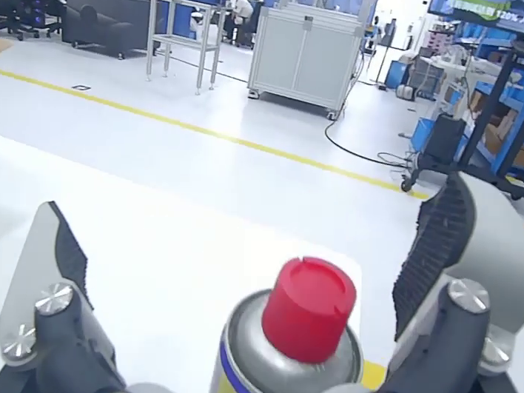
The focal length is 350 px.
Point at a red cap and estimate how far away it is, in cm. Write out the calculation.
Position in the image: (309, 306)
Endpoints: (288, 358), (328, 261)
Apparent size = √((328 - 288)² + (358 - 261)²) = 105 px
True size ≈ 4.3 cm
Distance = focal length × true size / apparent size = 350 × 4.3 / 105 = 14.3 cm
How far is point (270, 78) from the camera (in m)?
3.275
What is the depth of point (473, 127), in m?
2.488
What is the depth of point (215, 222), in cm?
48.9
